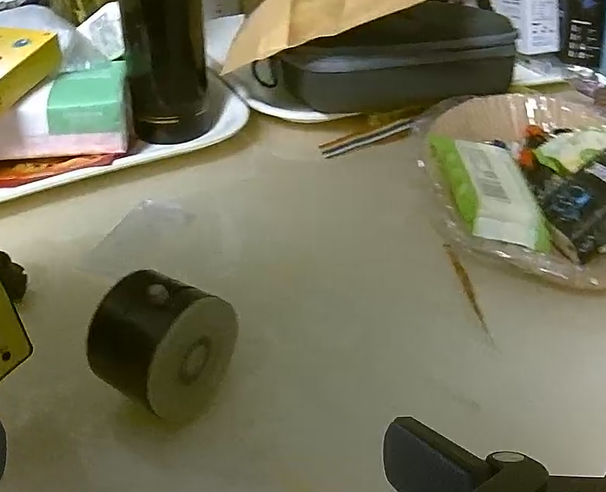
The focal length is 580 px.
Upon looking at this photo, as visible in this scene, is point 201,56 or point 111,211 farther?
point 201,56

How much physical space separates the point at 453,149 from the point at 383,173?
0.06 m

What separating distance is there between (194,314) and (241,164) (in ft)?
0.72

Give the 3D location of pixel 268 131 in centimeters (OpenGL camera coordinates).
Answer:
(-2.7, 9.5, -47.7)

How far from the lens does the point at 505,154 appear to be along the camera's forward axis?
0.39m

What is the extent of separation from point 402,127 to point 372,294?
0.20 metres

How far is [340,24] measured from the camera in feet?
1.31

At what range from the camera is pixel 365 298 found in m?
0.32

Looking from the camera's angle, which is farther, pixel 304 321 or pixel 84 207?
pixel 84 207

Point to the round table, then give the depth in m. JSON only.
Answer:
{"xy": [360, 379], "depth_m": 0.279}

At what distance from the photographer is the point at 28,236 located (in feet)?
1.18

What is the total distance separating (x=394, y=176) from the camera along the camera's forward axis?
42.5cm

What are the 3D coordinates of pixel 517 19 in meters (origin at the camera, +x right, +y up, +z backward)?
(0.247, 0.250, -0.585)

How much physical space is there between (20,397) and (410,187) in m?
0.29

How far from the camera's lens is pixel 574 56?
1.941 feet

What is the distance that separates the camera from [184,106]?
0.44 metres

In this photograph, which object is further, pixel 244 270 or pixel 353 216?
pixel 353 216

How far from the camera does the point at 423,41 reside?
43.2 centimetres
